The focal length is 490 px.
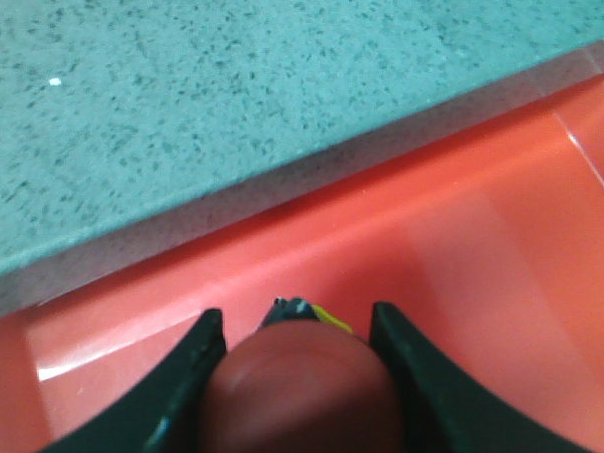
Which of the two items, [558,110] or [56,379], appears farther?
[558,110]

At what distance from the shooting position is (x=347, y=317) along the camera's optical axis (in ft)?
0.737

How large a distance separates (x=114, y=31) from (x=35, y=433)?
161 mm

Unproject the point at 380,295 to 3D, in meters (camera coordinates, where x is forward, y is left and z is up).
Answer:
(0.228, -0.037, -0.032)

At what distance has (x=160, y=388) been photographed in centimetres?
8.1

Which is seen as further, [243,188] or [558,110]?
[558,110]

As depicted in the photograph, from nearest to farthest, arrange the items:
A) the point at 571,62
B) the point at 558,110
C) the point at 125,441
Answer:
the point at 125,441 < the point at 571,62 < the point at 558,110

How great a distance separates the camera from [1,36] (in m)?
0.157

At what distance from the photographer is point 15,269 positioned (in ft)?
0.449

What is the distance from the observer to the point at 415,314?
22.6 cm

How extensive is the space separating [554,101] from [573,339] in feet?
0.389

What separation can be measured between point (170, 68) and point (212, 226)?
2.24 inches

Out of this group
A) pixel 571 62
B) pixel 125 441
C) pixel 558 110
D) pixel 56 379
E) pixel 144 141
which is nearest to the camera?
pixel 125 441

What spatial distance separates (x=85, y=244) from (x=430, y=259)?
0.155 metres

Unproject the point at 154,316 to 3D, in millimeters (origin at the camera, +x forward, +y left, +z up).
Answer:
(221, 66, -40)

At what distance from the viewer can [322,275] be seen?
0.752ft

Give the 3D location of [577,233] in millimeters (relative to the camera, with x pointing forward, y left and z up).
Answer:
(238, -133, -3)

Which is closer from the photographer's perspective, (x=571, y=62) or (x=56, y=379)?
(x=571, y=62)

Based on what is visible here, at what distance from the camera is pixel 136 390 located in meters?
0.081

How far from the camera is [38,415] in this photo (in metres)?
0.206

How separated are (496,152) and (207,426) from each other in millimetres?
214

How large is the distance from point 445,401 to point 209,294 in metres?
0.163

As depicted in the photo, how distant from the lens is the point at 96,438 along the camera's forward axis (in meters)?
0.067
